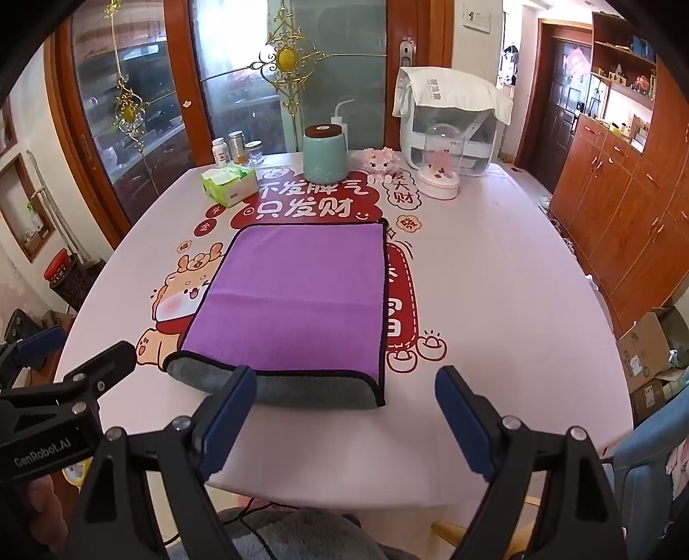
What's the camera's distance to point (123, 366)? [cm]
10.5 centimetres
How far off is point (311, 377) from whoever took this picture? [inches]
11.3 inches
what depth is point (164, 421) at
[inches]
10.5 inches
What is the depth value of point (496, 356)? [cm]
31.8 centimetres
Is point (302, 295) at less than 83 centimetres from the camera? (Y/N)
Y
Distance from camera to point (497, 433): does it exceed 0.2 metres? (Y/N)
N
